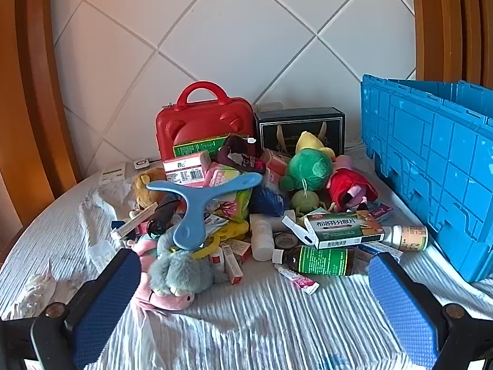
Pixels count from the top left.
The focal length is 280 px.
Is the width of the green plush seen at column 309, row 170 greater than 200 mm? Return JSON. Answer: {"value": false}
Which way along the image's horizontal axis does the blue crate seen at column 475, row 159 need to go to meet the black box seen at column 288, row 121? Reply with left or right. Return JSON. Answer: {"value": "left"}
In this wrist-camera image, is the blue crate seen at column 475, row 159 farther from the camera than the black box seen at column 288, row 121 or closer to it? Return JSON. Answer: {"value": "closer"}
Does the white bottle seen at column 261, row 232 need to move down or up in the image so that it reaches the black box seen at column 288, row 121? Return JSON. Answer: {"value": "up"}
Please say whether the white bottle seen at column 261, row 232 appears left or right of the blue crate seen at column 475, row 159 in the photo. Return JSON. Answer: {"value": "left"}
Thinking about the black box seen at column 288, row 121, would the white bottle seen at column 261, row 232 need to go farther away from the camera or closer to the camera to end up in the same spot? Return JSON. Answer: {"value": "farther"}
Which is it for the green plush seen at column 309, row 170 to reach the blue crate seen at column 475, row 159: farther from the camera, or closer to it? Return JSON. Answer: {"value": "closer"}
